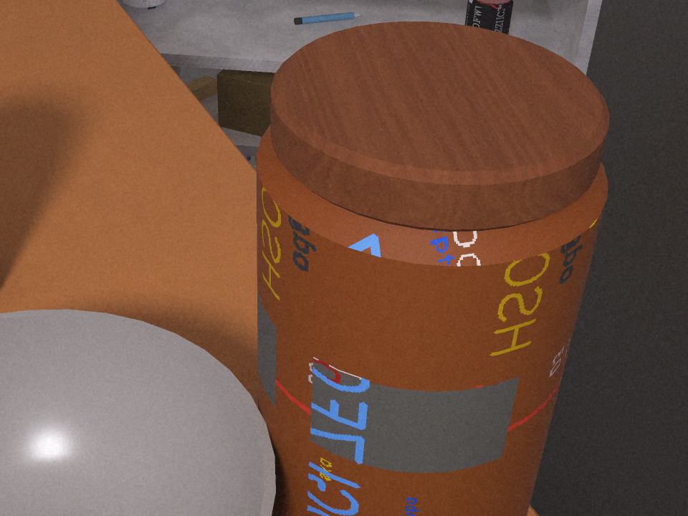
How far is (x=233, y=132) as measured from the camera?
1.437 metres

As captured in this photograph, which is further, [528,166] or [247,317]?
[247,317]

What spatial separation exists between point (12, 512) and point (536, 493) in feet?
3.538

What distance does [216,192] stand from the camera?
0.461m

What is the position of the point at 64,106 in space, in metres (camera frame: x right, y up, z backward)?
(-0.151, 0.082, -0.521)

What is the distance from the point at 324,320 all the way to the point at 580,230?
6.1cm

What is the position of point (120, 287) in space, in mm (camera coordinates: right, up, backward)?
(-93, -12, -401)

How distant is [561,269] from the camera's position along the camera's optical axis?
0.708ft

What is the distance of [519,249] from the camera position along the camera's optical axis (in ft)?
0.676

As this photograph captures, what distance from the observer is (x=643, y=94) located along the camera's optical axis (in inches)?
88.80

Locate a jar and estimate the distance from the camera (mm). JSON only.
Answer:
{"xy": [421, 266], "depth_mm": 203}

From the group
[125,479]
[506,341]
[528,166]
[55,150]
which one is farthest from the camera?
[55,150]

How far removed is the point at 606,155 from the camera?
2.020 m

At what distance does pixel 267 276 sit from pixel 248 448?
0.210ft

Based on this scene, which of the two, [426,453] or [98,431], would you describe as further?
[98,431]

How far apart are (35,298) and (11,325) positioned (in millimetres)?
96

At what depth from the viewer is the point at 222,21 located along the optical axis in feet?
4.673

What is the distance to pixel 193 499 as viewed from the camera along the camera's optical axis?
0.963ft
